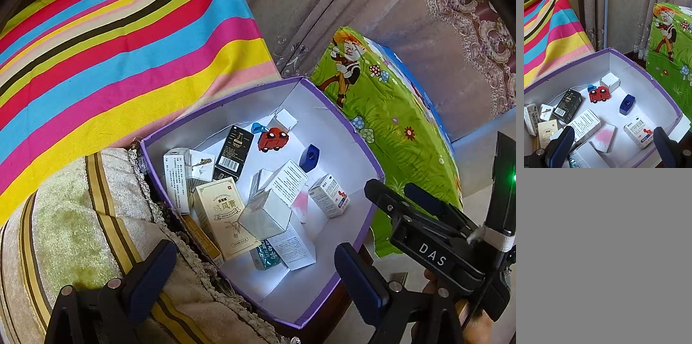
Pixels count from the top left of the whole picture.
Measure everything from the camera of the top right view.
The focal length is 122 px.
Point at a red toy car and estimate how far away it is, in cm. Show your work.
Location: (599, 93)
Endpoints: (589, 96), (609, 92)
Size in pixels = √((609 - 589)² + (96 - 92)²) = 20 px
Actual size ≈ 5.4 cm
Distance from the camera = focal length · actual size / size in pixels = 122 · 5.4 / 20 = 32.9 cm
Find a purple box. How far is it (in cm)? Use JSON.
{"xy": [663, 97], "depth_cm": 24.0}
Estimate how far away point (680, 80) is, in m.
0.46
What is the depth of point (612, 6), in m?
0.62
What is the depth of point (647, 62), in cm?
59.6
